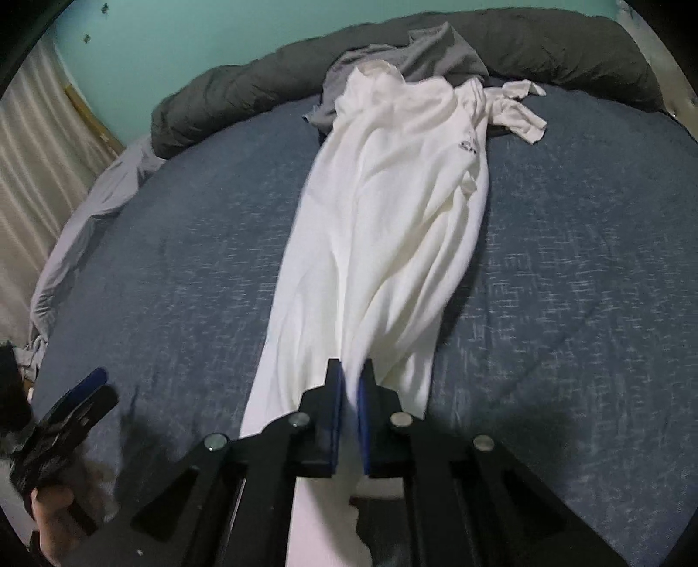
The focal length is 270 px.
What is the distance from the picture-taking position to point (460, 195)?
0.638 feet

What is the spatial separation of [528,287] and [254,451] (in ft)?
0.69

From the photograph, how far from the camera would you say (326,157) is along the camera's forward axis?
249 mm

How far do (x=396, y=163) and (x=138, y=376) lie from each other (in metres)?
0.38

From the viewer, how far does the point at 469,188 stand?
0.21 meters

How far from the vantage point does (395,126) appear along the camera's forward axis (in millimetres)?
251

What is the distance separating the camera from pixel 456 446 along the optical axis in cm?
6.6

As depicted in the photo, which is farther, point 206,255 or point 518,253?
point 206,255

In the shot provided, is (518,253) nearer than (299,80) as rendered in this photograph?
Yes

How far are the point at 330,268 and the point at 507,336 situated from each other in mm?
133

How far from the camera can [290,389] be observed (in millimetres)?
143

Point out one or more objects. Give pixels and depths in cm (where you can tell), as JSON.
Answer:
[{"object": "white garment", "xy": [392, 209], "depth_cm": 17.6}, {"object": "small dark logo", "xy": [467, 145], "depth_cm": 23.2}, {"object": "pale sheet", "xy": [87, 217]}]

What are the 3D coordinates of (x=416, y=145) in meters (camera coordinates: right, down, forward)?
(0.068, -0.151, 0.227)

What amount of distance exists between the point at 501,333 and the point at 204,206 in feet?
1.61

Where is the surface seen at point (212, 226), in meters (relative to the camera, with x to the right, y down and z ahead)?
(-0.208, -0.111, 0.365)

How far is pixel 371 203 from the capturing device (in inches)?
7.01

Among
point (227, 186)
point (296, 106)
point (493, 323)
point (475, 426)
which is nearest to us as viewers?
point (475, 426)

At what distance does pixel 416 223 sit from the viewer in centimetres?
17.4
